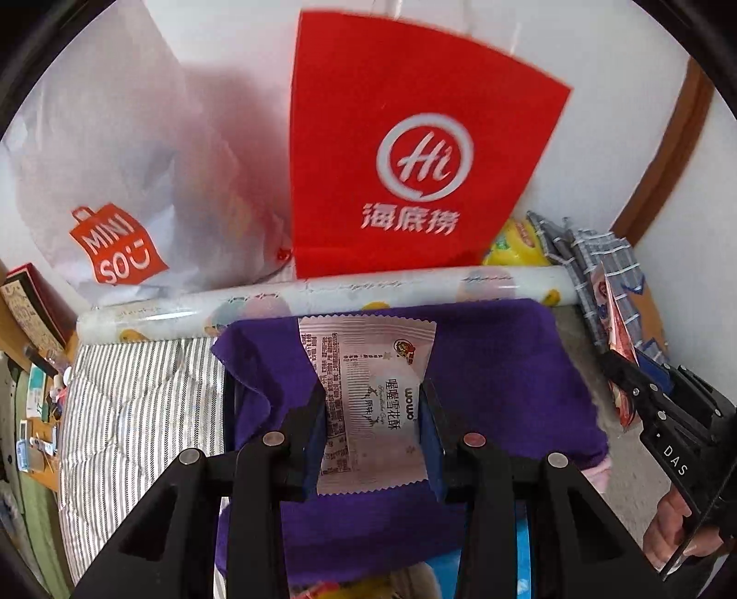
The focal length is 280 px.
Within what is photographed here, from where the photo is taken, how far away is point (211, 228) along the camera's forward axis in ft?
0.667

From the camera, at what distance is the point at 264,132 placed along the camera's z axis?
24.3 centimetres

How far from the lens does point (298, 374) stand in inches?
9.40

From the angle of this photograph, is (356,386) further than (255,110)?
No

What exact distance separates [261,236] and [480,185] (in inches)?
8.88

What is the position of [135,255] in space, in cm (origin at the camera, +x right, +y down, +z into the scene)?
(-20.6, -5.1, 17.5)

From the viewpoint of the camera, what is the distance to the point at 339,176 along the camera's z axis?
0.712 ft

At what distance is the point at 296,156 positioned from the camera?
19.3cm

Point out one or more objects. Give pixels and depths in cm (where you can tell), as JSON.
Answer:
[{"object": "striped bedding", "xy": [134, 406]}, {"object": "purple cloth", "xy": [498, 369], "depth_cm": 27.3}, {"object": "patterned roll", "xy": [323, 295], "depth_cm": 24.7}, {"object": "white plastic shop bag", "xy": [115, 184]}, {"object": "pale pink snack packet", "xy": [369, 369], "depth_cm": 11.6}, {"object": "red paper bag", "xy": [406, 152], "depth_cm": 20.7}]

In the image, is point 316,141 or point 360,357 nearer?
point 360,357

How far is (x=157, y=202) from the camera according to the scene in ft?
0.490

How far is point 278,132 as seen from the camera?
0.817ft

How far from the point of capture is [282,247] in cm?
32.6

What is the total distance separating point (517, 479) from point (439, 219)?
0.250 m

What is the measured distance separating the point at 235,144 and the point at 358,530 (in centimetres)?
37.7

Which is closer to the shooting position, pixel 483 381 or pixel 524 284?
pixel 483 381

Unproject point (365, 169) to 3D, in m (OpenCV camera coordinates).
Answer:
(-0.007, -0.121, 0.216)

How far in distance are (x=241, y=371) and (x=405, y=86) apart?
0.830 feet
